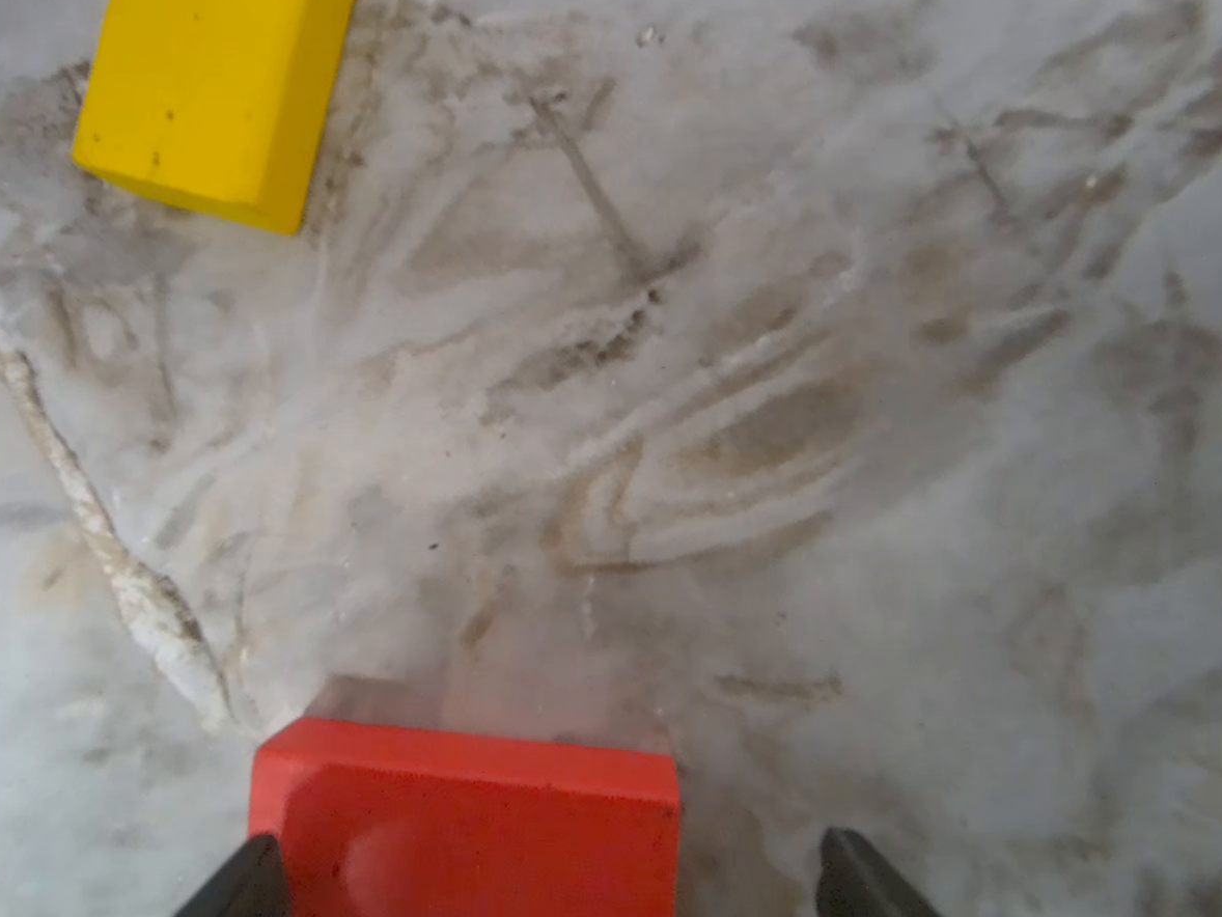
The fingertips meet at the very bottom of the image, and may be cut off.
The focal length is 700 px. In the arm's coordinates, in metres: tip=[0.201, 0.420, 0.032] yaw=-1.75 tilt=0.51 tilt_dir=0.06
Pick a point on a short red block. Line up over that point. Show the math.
Short red block: at (480, 891)
Spot straight below the gripper: (560, 872)
Offset right in the picture ≈ -0.010 m
Offset up in the picture ≈ -0.001 m
Picture right, in the arm's axes = (cos(yaw), sin(yaw)) = (cos(-1.75), sin(-1.75)) = (-0.178, -0.984)
Picture up, in the arm's axes = (-sin(yaw), cos(yaw)) = (0.984, -0.178)
Move = offset right × picture right + offset up × picture up = -0.010 × (-0.178, -0.984) + (-0.001) × (0.984, -0.178) = (0.001, 0.010) m
Goal = tip + move = (0.201, 0.420) + (0.001, 0.010) = (0.202, 0.430) m
Length of the move = √(0.001² + 0.010²) = 0.010 m
Lined up before the move (within 0.02 m)? 0.010 < 0.02, so yes
